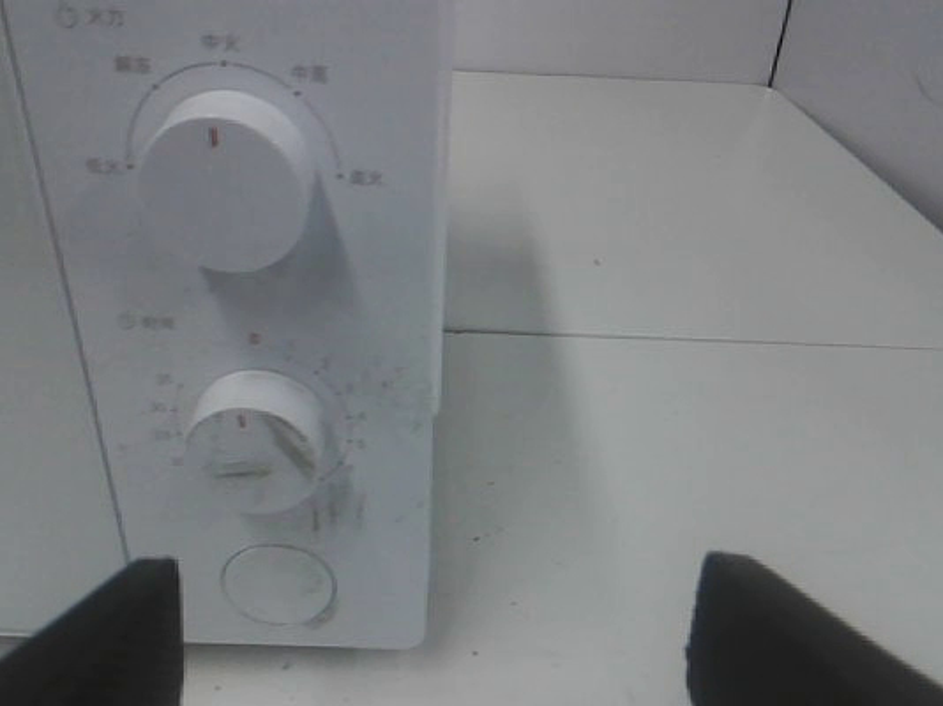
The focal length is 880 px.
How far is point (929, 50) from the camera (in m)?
0.73
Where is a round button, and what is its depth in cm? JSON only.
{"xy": [274, 583], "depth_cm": 28.1}
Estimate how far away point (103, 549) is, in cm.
27.4
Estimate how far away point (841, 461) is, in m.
0.43
